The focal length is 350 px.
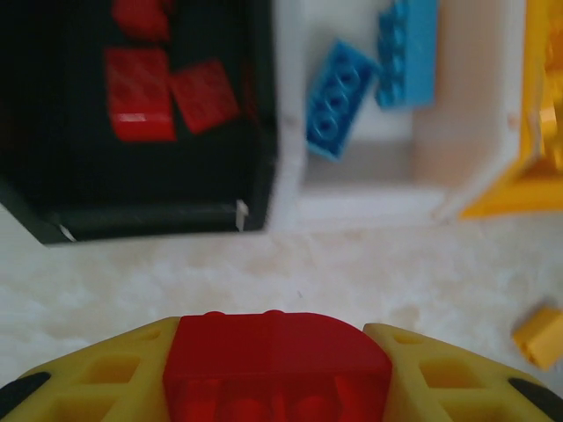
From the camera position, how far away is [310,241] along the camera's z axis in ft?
0.786

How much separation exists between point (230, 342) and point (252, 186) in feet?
0.330

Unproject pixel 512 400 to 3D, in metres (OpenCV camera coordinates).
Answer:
(0.040, 0.031, 0.057)

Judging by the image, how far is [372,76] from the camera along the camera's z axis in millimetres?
208

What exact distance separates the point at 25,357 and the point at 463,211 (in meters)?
0.289

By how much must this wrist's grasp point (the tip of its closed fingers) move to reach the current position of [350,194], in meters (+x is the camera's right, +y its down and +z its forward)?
(0.041, -0.045, 0.100)

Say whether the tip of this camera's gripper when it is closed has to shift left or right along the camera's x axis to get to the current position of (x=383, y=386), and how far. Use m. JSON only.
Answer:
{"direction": "right", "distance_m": 0.022}

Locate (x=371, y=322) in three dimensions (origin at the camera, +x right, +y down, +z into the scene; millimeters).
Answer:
(71, 80, 255)

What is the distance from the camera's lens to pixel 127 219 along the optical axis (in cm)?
17.8

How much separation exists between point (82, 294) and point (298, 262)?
0.141 metres

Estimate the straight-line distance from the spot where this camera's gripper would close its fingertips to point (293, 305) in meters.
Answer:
0.153

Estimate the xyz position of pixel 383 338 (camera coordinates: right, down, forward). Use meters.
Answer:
(0.025, 0.029, 0.079)

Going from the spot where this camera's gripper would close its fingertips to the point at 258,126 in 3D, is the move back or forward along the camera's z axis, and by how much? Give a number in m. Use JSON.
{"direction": "forward", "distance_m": 0.054}

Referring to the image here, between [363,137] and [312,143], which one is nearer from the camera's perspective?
[312,143]

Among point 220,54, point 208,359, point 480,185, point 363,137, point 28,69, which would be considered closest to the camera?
point 208,359

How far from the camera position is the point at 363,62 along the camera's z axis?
208mm

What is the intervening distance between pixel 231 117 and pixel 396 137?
4.57 inches

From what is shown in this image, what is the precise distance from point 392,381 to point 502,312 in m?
0.263

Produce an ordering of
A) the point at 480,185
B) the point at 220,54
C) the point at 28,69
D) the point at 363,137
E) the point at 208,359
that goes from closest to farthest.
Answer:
the point at 208,359
the point at 28,69
the point at 480,185
the point at 220,54
the point at 363,137

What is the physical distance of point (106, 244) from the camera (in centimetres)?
21.7

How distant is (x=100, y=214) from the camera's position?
17.2cm

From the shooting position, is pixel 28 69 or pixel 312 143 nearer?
pixel 28 69

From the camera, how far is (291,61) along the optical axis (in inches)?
5.75

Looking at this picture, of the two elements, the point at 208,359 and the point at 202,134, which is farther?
the point at 202,134

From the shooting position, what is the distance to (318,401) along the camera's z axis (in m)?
0.072

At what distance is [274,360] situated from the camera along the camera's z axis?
0.071 m

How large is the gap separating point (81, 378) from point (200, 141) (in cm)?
17.0
